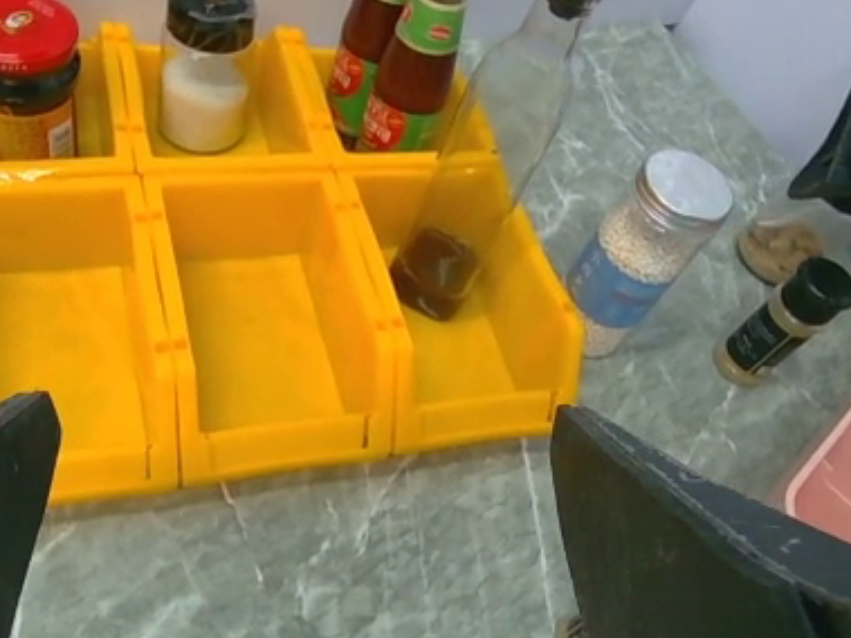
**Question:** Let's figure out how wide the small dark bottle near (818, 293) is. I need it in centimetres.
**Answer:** About 3.5 cm.

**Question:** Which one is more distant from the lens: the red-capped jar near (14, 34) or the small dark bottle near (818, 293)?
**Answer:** The small dark bottle is deeper.

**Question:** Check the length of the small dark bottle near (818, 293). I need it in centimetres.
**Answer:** Around 11.0 cm long.

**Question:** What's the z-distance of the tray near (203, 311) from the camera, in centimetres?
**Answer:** Looks like 56.4 cm.

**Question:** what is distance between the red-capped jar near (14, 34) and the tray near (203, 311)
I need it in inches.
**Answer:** About 7.7 in apart.

